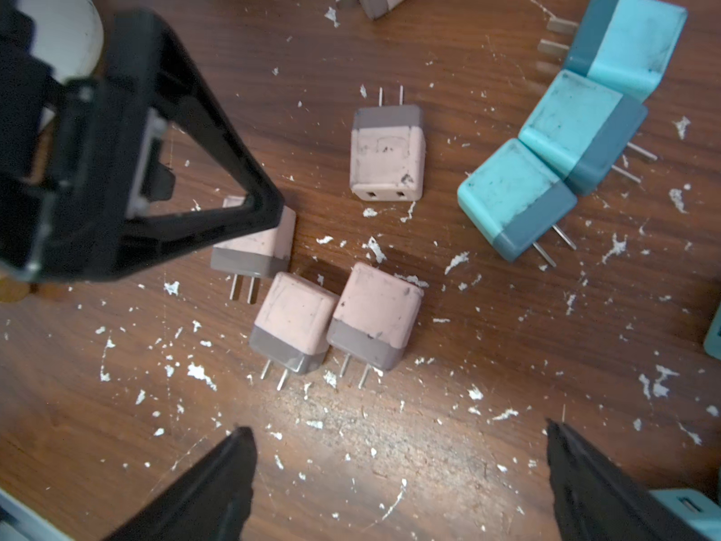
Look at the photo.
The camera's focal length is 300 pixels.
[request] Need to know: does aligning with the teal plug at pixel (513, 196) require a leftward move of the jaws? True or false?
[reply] False
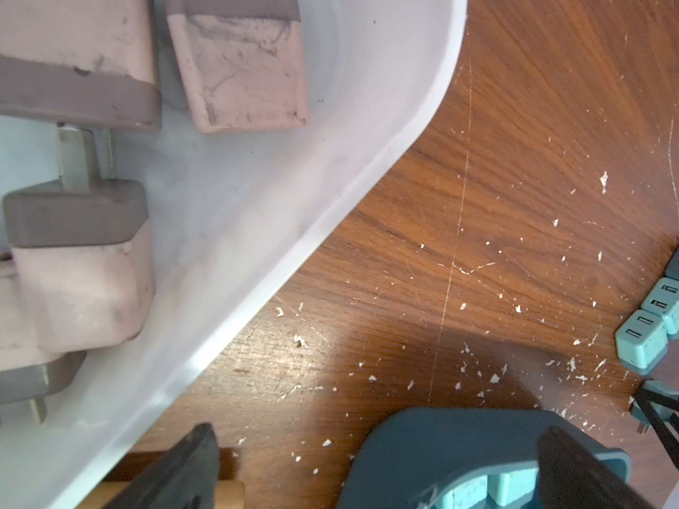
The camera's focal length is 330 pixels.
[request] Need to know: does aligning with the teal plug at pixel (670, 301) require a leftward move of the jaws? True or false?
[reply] False
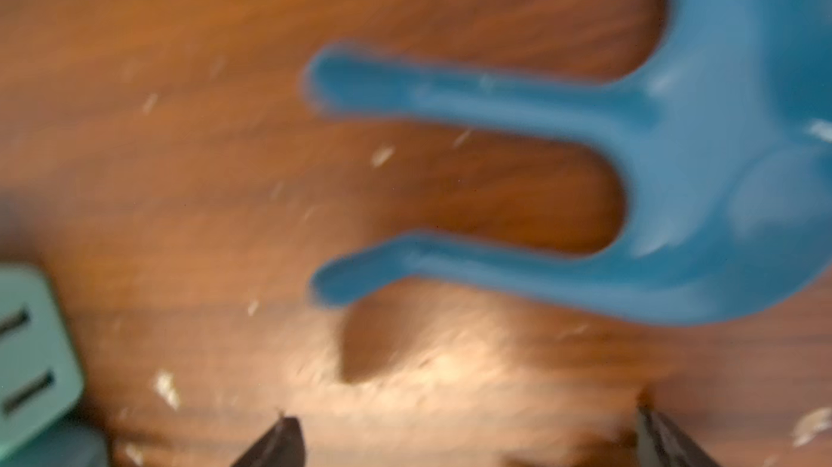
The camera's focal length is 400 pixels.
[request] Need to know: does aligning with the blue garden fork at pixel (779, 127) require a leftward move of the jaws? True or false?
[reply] False
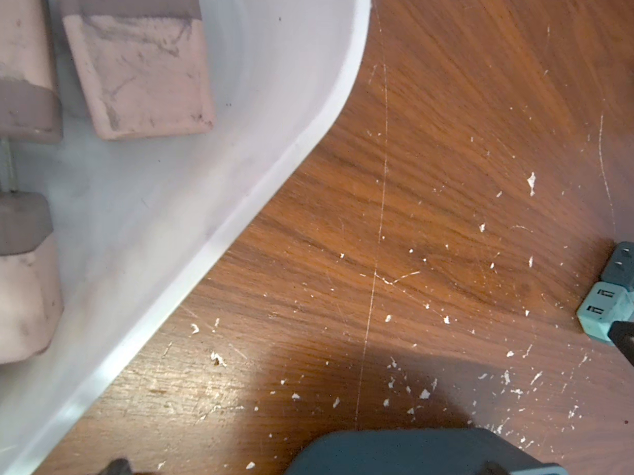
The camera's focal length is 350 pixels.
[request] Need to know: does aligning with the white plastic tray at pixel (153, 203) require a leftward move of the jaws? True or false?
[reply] True
